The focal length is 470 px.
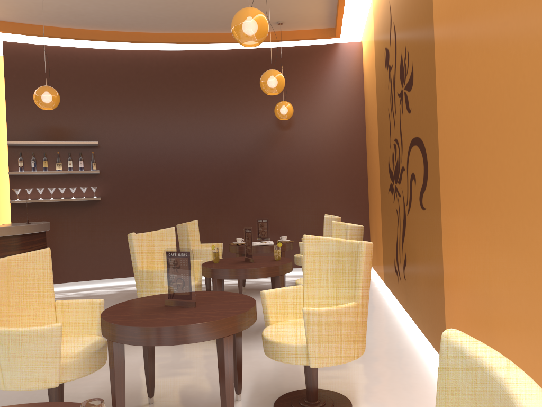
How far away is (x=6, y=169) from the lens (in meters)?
7.68

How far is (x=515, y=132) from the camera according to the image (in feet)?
6.33

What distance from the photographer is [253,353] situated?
153 inches

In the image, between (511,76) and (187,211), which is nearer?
(511,76)

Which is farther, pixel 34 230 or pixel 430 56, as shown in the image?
pixel 34 230

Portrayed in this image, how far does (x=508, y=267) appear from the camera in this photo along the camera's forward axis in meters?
2.05

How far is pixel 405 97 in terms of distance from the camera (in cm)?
425

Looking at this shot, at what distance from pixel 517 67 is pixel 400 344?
272cm

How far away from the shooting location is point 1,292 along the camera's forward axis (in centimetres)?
277

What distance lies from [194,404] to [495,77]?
2.51 metres

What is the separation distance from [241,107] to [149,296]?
17.4 feet

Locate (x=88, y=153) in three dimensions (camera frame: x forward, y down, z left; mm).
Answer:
(7472, -796, 2902)

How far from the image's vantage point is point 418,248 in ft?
13.0

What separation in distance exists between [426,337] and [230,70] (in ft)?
18.3

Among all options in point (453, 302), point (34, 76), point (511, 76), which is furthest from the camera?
point (34, 76)

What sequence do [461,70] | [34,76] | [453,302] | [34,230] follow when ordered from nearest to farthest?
1. [461,70]
2. [453,302]
3. [34,230]
4. [34,76]

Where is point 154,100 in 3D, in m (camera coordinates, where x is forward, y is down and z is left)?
(7.73, -1.69, 1.92)

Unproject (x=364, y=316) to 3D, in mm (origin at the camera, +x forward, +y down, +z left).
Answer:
(2679, 645, -533)

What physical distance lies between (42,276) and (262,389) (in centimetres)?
161

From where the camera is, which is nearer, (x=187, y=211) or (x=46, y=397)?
(x=46, y=397)

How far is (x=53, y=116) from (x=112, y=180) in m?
1.31

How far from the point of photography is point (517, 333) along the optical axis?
6.53ft

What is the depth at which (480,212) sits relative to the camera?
2.39 meters
